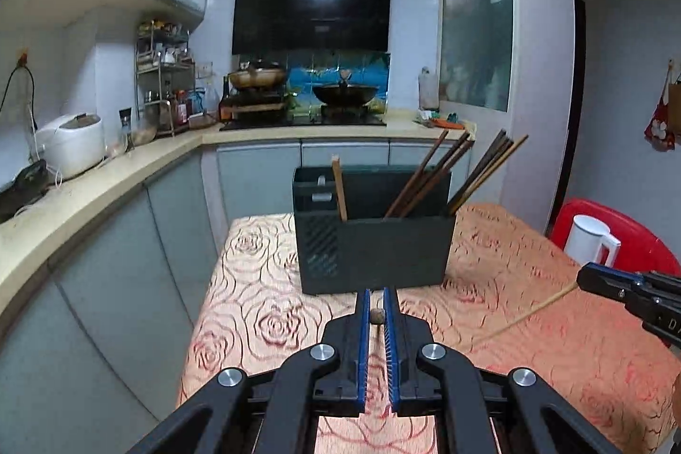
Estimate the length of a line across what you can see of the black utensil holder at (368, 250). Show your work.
Real size ≈ 20.7 cm
Edges: (296, 231), (454, 224)
Size in pixels = √((454 − 296)² + (231 − 224)²) = 158 px
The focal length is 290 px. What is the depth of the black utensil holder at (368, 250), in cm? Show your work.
Depth = focal length × real size ÷ size in pixels = 290 × 20.7 ÷ 158 = 38.0 cm
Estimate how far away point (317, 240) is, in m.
0.359
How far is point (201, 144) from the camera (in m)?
1.052
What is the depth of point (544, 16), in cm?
75.6
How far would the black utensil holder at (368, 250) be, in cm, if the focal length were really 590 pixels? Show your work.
Depth = focal length × real size ÷ size in pixels = 590 × 20.7 ÷ 158 = 77.3 cm
